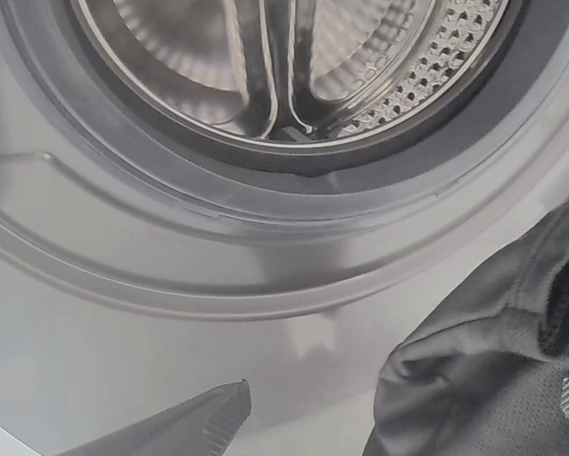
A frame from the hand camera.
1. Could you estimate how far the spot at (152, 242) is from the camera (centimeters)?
17.2 cm
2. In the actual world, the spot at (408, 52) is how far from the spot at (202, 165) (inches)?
15.5 in
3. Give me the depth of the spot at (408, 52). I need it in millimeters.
416 mm
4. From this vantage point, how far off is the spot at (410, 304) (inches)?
10.9 in
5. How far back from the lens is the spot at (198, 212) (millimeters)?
166 mm
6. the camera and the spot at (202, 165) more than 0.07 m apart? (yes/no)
yes
